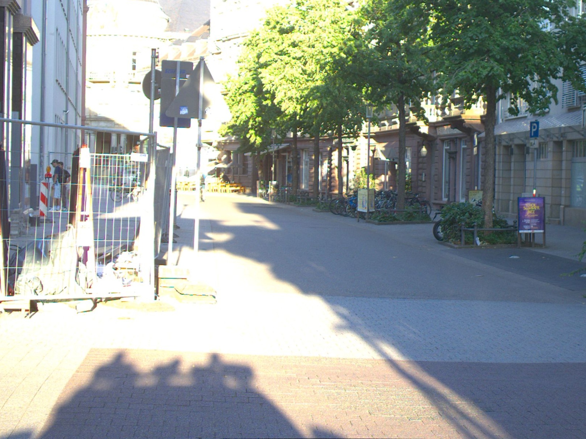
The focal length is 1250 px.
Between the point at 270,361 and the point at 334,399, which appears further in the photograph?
the point at 270,361

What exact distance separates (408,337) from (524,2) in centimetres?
1906

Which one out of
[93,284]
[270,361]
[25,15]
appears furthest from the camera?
[25,15]

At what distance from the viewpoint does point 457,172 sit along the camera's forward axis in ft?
201

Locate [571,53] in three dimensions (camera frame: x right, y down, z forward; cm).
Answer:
(678, -401, 3046)

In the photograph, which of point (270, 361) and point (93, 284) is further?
point (93, 284)

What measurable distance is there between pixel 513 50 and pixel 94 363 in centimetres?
2154

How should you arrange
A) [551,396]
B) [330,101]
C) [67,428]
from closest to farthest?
[67,428], [551,396], [330,101]

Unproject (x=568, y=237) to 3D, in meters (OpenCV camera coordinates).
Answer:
(7.73, 0.52, 35.07)

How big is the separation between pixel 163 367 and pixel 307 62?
50.3 meters

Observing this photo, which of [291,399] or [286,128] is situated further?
[286,128]

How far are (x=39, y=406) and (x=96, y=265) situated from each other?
7.02m

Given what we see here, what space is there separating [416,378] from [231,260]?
13362 millimetres

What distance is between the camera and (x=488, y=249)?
3114 centimetres

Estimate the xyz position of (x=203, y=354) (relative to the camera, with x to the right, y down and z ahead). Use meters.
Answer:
(-0.79, 1.18, 11.03)

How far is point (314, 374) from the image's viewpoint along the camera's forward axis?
10.2m

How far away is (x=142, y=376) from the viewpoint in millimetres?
9622

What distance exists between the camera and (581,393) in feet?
31.4

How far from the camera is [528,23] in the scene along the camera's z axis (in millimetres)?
33639

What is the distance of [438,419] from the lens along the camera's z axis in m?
8.44

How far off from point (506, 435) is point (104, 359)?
151 inches

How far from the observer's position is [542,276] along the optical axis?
23020 mm

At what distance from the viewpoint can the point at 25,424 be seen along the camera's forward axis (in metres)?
7.95
